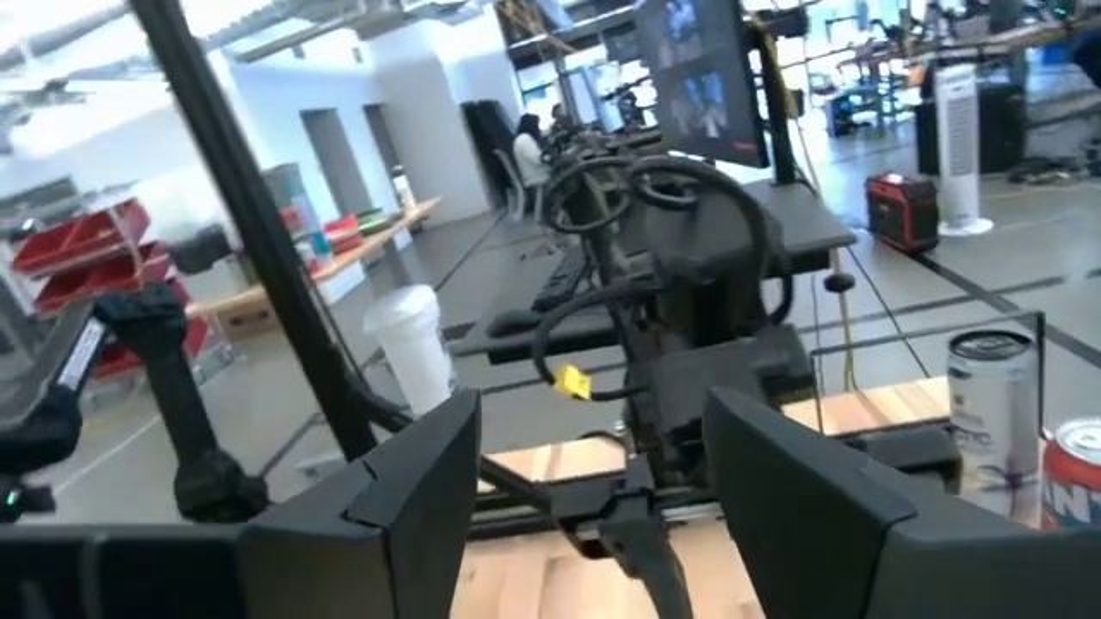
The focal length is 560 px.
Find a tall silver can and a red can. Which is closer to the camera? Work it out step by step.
Tall silver can: at (991, 353), depth ≈ 43.5 cm
Red can: at (1072, 453), depth ≈ 37.0 cm
Depths: 37.0 < 43.5
Closer to the camera: red can
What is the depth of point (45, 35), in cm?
416.8
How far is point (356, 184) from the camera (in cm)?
540.7
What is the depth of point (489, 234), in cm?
549.0
